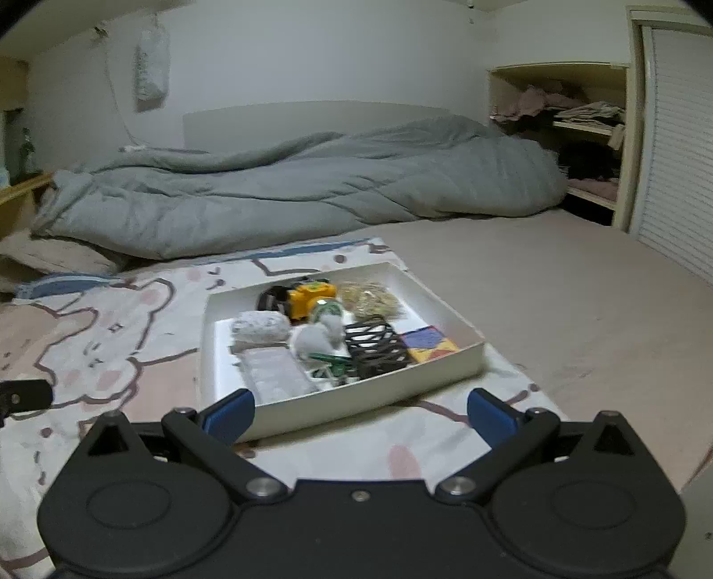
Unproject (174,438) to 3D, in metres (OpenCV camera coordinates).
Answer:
(-0.049, 0.033, 0.070)

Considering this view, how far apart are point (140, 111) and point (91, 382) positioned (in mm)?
1200

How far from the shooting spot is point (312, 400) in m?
0.300

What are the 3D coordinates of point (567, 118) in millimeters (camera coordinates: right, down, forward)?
(814, -760, 975)

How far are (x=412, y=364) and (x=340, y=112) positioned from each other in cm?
121.7

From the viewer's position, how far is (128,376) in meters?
0.372

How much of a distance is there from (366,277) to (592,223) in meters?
0.925

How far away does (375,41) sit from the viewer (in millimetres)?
1080

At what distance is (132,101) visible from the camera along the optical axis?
35.41 inches

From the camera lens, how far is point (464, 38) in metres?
1.138

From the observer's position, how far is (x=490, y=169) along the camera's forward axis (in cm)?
100.5

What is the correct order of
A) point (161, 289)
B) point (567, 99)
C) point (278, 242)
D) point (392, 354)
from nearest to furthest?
point (392, 354) → point (161, 289) → point (278, 242) → point (567, 99)

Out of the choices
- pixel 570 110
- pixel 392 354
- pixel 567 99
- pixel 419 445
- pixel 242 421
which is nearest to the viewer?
pixel 242 421

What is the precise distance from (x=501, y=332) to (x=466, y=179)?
2.234 ft

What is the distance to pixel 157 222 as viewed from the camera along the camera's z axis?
2.386ft

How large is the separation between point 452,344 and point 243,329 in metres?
0.275

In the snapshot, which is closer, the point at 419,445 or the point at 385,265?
the point at 419,445

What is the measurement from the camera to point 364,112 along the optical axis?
4.006 ft

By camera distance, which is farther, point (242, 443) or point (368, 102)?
point (368, 102)

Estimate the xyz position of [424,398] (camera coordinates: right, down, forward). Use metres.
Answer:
(0.066, 0.098, 0.348)

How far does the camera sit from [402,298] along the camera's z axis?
1.794 feet

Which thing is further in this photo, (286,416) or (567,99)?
(567,99)

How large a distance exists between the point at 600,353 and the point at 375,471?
0.380 meters
